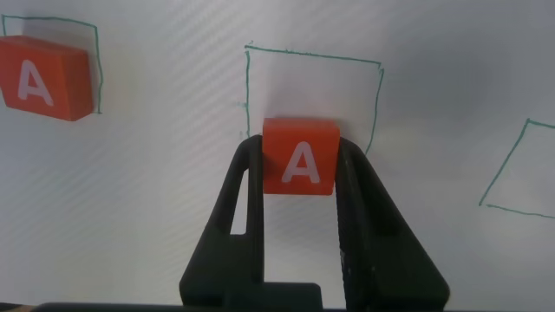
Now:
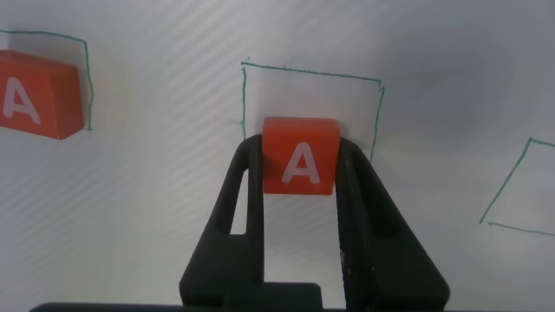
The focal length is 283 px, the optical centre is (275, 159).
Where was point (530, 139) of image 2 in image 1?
[528, 121]
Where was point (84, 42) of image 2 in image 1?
[95, 27]
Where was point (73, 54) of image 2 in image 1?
[83, 39]
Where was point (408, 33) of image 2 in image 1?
[407, 15]
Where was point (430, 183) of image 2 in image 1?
[429, 165]
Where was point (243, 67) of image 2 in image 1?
[246, 50]
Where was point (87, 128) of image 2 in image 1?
[96, 112]
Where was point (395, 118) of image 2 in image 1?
[395, 100]
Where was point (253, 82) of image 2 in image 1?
[257, 65]
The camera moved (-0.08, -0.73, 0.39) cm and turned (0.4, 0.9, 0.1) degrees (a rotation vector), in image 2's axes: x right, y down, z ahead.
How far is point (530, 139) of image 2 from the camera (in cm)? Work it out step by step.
Match in image 1: (528, 121)
Lens distortion: small
With the camera's turn undone = (528, 121) rotated by (-0.4, -0.9, -0.1) degrees = (520, 123)
Parallax in y = 123 − 139 = -16 px
Pixels from centre = 123 − 159 = -36 px
Depth = (focal length × move down − pixels from centre × move ahead) ÷ parallax = (283 × (-0.73) − (-36) × 0.39) ÷ (-16) = (-206.59 − (-14.04)) ÷ (-16) = -192.55 ÷ (-16) = 12.0 cm
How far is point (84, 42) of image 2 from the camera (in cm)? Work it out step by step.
Match in image 1: (95, 27)
Lens distortion: small
With the camera's turn undone = (95, 27) rotated by (-0.4, -0.9, -0.1) degrees = (89, 28)
Parallax in y = 28 − 42 = -14 px
Pixels from centre = 28 − 159 = -131 px
Depth = (focal length × move down − pixels from centre × move ahead) ÷ parallax = (283 × (-0.73) − (-131) × 0.39) ÷ (-14) = (-206.59 − (-51.09)) ÷ (-14) = -155.5 ÷ (-14) = 11.1 cm
